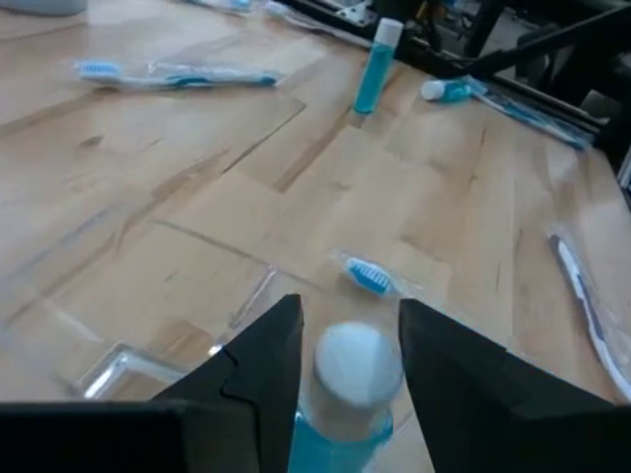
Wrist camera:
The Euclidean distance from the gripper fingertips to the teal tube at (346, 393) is 0.8 in.
